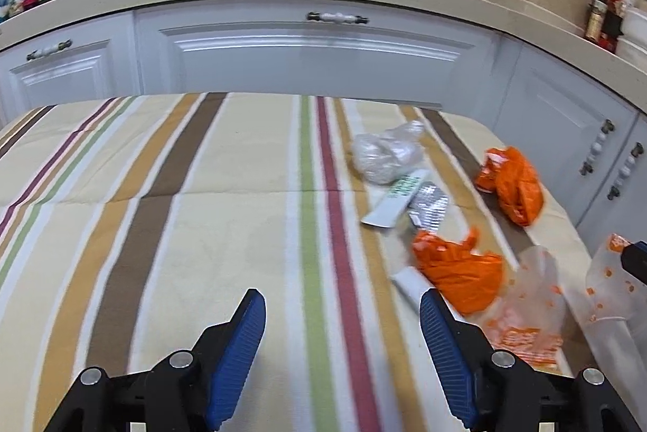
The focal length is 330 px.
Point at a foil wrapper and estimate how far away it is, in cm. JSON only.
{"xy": [426, 211], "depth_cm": 23.3}
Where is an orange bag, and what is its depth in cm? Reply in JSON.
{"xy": [508, 173], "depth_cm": 25.2}
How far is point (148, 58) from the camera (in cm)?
49.9
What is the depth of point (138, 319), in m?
0.15
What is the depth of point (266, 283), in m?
0.19
